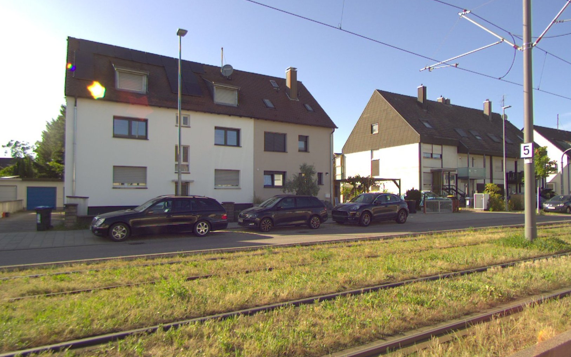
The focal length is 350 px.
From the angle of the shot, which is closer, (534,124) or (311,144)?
(311,144)

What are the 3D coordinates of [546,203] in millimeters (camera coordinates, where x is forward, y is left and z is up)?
(28917, -21222, -1960)

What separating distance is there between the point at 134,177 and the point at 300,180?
33.4ft

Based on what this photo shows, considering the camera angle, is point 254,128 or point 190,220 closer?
point 190,220

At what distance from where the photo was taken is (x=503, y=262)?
22.5ft

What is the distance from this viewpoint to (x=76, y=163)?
61.9ft

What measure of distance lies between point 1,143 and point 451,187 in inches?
2969

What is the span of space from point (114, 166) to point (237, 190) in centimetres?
799

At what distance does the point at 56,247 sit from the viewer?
31.0ft

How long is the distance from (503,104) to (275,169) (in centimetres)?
2054

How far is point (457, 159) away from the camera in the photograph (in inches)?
1478

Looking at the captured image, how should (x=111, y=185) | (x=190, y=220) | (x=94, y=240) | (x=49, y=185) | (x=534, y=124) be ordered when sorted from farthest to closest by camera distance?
(x=534, y=124)
(x=49, y=185)
(x=111, y=185)
(x=190, y=220)
(x=94, y=240)

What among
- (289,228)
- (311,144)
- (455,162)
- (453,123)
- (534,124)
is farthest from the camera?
(534,124)

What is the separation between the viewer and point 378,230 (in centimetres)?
1339

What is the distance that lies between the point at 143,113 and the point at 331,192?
15.3 m

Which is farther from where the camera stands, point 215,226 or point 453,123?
point 453,123

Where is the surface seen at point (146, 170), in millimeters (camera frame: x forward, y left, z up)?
(20827, 8494, 491)

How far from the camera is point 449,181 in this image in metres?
36.8

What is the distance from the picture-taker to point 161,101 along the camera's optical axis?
21142mm

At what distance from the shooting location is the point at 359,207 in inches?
663

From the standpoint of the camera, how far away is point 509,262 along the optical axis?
7103 millimetres

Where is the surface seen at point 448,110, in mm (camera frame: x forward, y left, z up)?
(43259, -19928, 8023)

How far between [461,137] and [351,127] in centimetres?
1182
